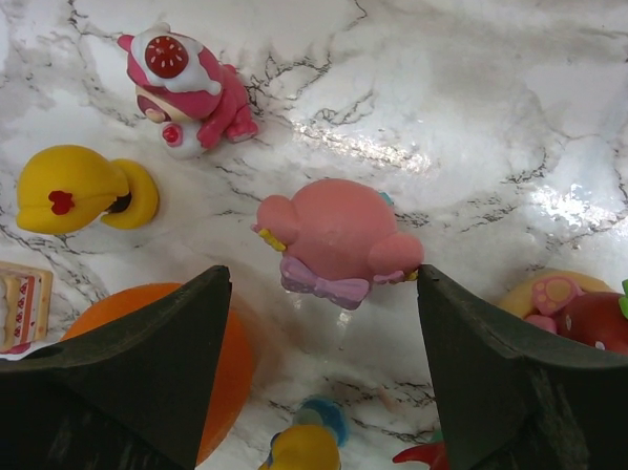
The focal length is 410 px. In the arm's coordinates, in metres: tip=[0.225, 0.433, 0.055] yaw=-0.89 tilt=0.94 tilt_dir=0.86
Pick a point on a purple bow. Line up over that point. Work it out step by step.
Purple bow: pixel (326, 282)
Where the gripper would land: (322, 277)
Gap right in the image ≈ 0.005 m
Gap up in the image ≈ 0.000 m
Image right, in the arm's axes = (cos(yaw), sin(yaw)) = (cos(-0.89), sin(-0.89)) = (0.629, -0.777)
Image up, in the arm's axes = (-sin(yaw), cos(yaw)) = (0.777, 0.629)
Move = gap right × image right + gap up × image up = 0.005 × (0.629, -0.777) + 0.000 × (0.777, 0.629) = (0.003, -0.004) m
New position = tip + move = (0.225, 0.433) + (0.003, -0.004) = (0.228, 0.429) m
Distance to move = √(0.003² + (-0.004)²) = 0.005 m
Already lined up (within 0.02 m)? 0.005 < 0.02, so yes
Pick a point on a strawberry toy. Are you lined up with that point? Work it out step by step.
Strawberry toy: pixel (588, 310)
Where the gripper would land: (322, 277)
Gap right in the image ≈ 0.085 m
Gap up in the image ≈ -0.008 m
Image right, in the arm's axes = (cos(yaw), sin(yaw)) = (cos(-0.89), sin(-0.89)) = (0.629, -0.777)
Image up, in the arm's axes = (-sin(yaw), cos(yaw)) = (0.777, 0.629)
Move = gap right × image right + gap up × image up = 0.085 × (0.629, -0.777) + (-0.008) × (0.777, 0.629) = (0.047, -0.071) m
New position = tip + move = (0.225, 0.433) + (0.047, -0.071) = (0.272, 0.362) m
Distance to move = √(0.047² + (-0.071)²) = 0.085 m
Lined up (within 0.02 m)? 0.085 ≥ 0.02, so no
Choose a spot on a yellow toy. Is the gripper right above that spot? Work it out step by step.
Yellow toy: pixel (79, 188)
Where the gripper would land: (322, 277)
Gap right in the image ≈ -0.095 m
Gap up in the image ≈ 0.034 m
Image right, in the arm's axes = (cos(yaw), sin(yaw)) = (cos(-0.89), sin(-0.89)) = (0.629, -0.777)
Image up, in the arm's axes = (-sin(yaw), cos(yaw)) = (0.777, 0.629)
Move = gap right × image right + gap up × image up = -0.095 × (0.629, -0.777) + 0.034 × (0.777, 0.629) = (-0.033, 0.095) m
New position = tip + move = (0.225, 0.433) + (-0.033, 0.095) = (0.192, 0.528) m
Distance to move = √((-0.033)² + 0.095²) = 0.101 m
Lined up (within 0.02 m)? 0.101 ≥ 0.02, so no
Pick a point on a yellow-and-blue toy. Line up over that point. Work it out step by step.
Yellow-and-blue toy: pixel (310, 440)
Where the gripper would land: (322, 277)
Gap right in the image ≈ -0.006 m
Gap up in the image ≈ -0.060 m
Image right, in the arm's axes = (cos(yaw), sin(yaw)) = (cos(-0.89), sin(-0.89)) = (0.629, -0.777)
Image up, in the arm's axes = (-sin(yaw), cos(yaw)) = (0.777, 0.629)
Move = gap right × image right + gap up × image up = -0.006 × (0.629, -0.777) + (-0.060) × (0.777, 0.629) = (-0.050, -0.033) m
New position = tip + move = (0.225, 0.433) + (-0.050, -0.033) = (0.175, 0.400) m
Distance to move = √((-0.050)² + (-0.033)²) = 0.060 m
Already lined up (within 0.02 m)? 0.060 ≥ 0.02, so no
